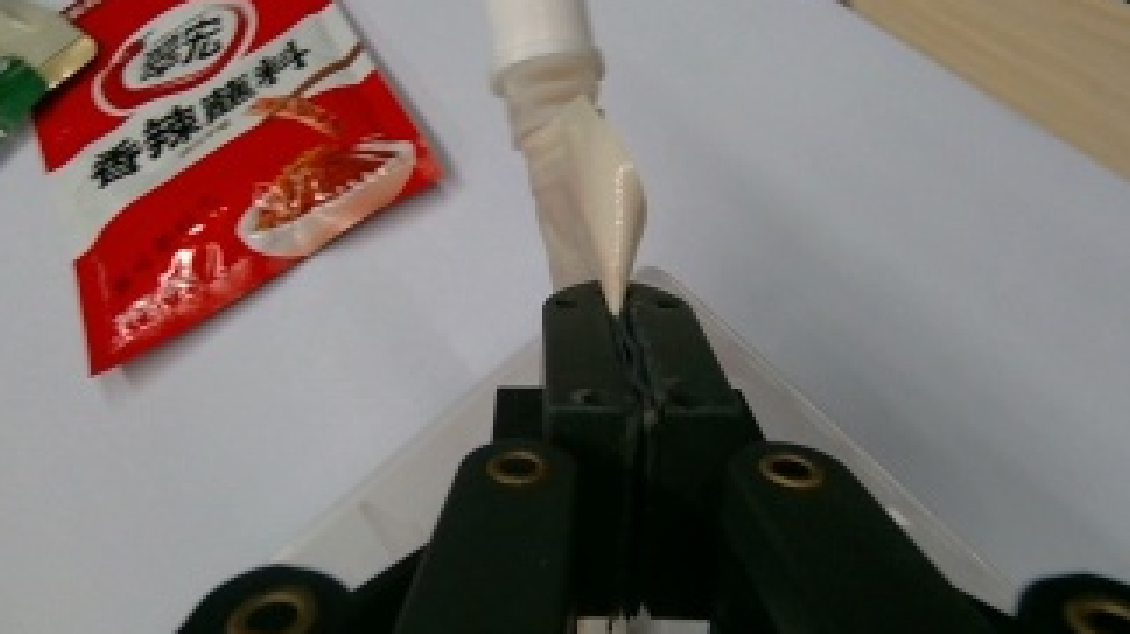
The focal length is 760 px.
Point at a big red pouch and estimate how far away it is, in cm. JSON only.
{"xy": [232, 138], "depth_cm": 32.3}
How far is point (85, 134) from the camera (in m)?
0.36
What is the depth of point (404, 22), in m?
0.35
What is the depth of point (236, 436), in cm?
28.0
